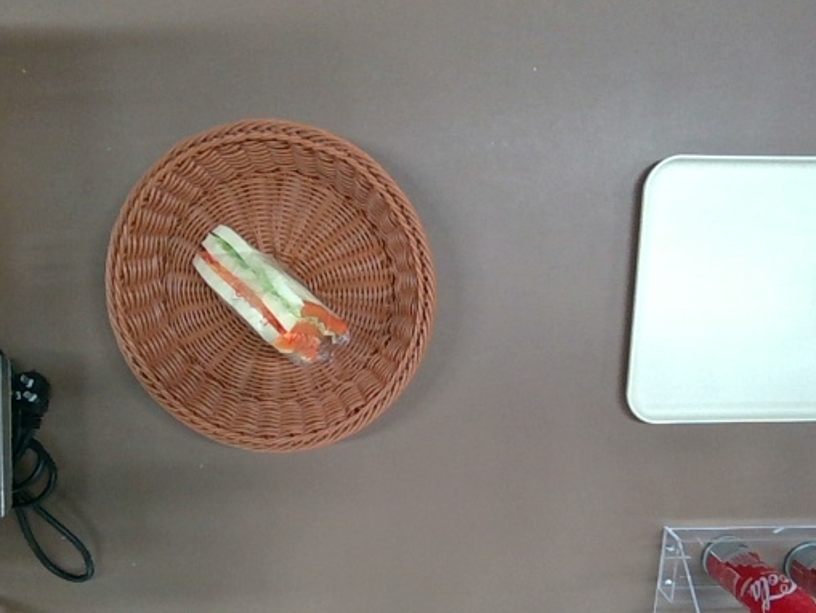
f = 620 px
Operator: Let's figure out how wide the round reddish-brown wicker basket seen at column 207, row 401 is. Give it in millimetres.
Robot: 289
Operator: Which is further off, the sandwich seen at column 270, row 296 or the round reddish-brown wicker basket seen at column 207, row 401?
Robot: round reddish-brown wicker basket
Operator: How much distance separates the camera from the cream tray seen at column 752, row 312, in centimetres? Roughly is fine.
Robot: 63
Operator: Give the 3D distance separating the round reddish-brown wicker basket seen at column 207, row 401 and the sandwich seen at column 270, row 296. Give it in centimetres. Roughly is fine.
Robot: 15
